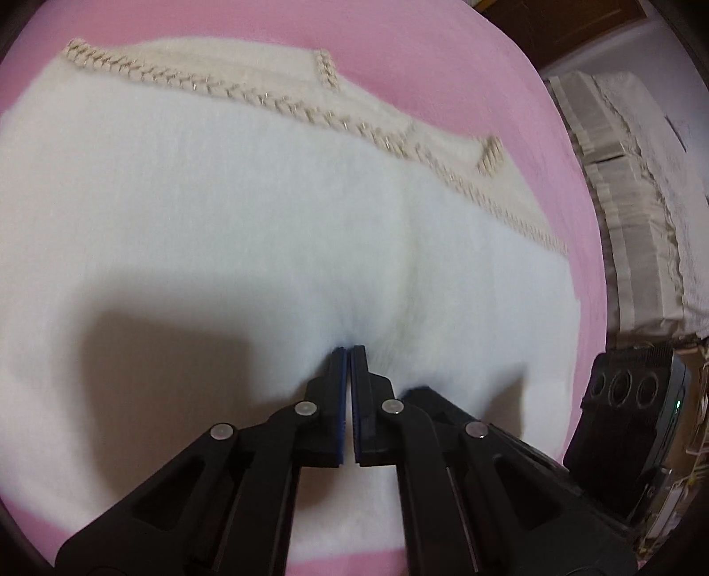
**Question:** What is the depth value of the garment at (248, 213)? Tell me briefly.
**Answer:** 10.6 centimeters, roughly.

**Question:** Find the depth of the surface at (361, 289). Tell me briefly.
**Answer:** Approximately 12.4 centimeters.

**Question:** camera to the surface at (230, 296) distance pls
Tell me briefly.
**Answer:** Approximately 10.0 centimeters.

**Question:** How distant is the surface at (282, 313) from the garment at (248, 213)? Tell me briefly.
**Answer:** About 4.5 centimeters.

**Question:** Need depth of the surface at (282, 313) from the camera. Tell me briefly.
**Answer:** The surface at (282, 313) sits about 10.8 centimeters away.

**Question:** Need depth of the surface at (393, 371) from the camera. Tell me briefly.
**Answer:** Depth: 12.8 centimeters.

